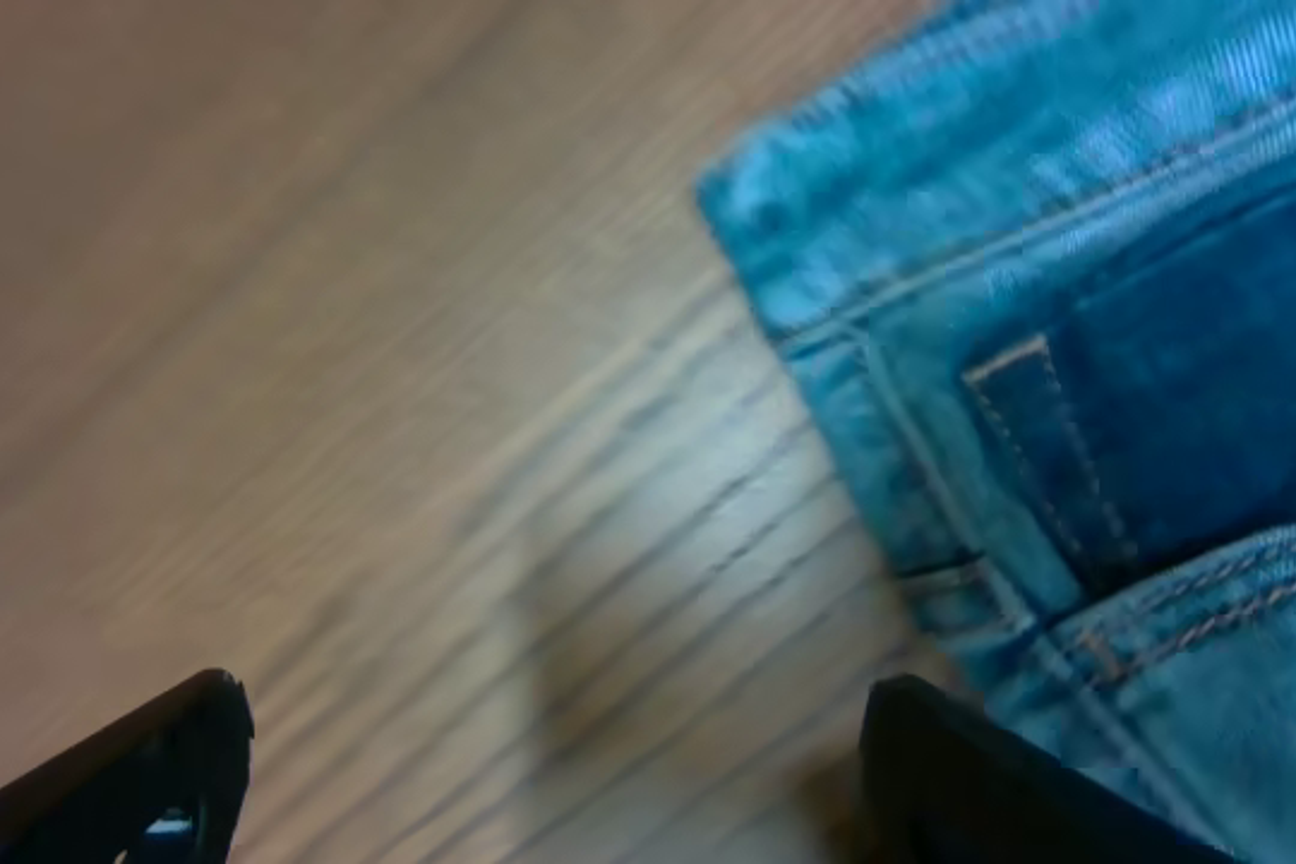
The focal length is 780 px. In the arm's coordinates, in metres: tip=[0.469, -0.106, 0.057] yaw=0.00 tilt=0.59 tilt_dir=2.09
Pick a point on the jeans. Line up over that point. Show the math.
Jeans: pixel (1138, 361)
Going straight down, the gripper lands at: (654, 628)
Gap right in the image ~ 0.079 m
Gap up in the image ~ 0.049 m
Image right, in the arm's axes = (cos(yaw), sin(yaw)) = (cos(0.00), sin(0.00)) = (1.000, 0.000)
Image up, in the arm's axes = (-sin(yaw), cos(yaw)) = (0.000, 1.000)
Move = gap right * image right + gap up * image up = 0.079 * (1.000, 0.000) + 0.049 * (0.000, 1.000) = (0.079, 0.049) m
Target = tip + move = (0.469, -0.106) + (0.079, 0.049) = (0.548, -0.057) m
Length of the move = sqrt(0.079**2 + 0.049**2) = 0.093 m
Lined up to begin with (within 0.02 m)? 0.093 >= 0.02, so no
